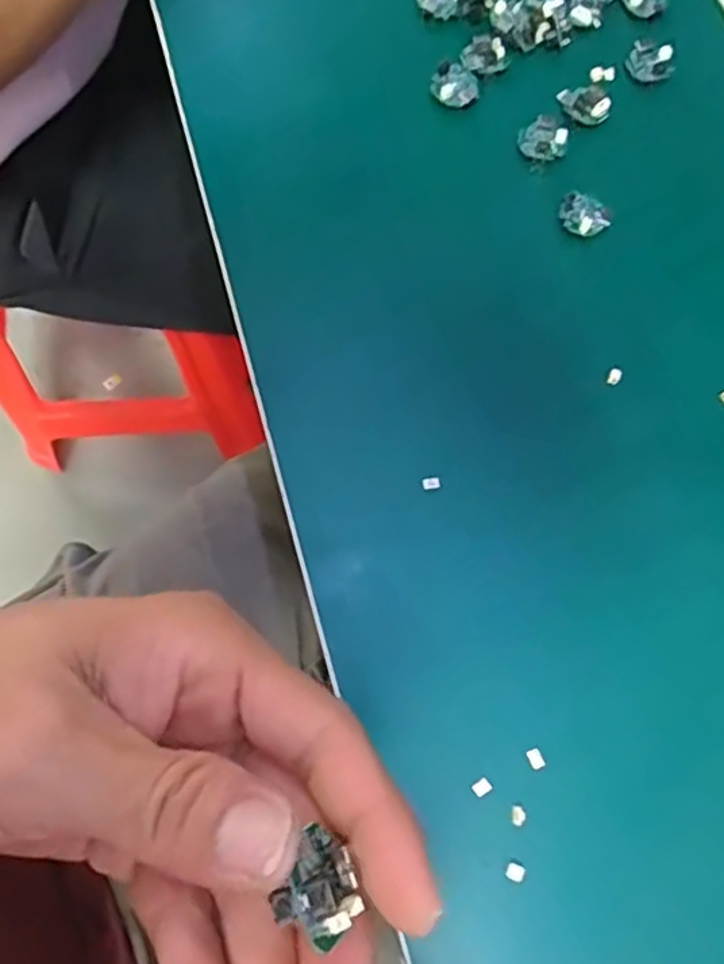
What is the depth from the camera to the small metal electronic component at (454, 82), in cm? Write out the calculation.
Opposite edges: (429, 87), (479, 87)
Physical span across the view ≈ 2.6 cm
Span in the image = 479 - 429 = 50 px
Focal length ≈ 760 px
Depth = focal length × physical span / span in the image = 760 × 2.6 / 50 = 39.5 cm
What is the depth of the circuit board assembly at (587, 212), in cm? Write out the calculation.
Opposite edges: (557, 216), (611, 216)
Physical span across the view ≈ 2.6 cm
Span in the image = 611 - 557 = 54 px
Depth = focal length × physical span / span in the image = 760 × 2.6 / 54 = 36.6 cm
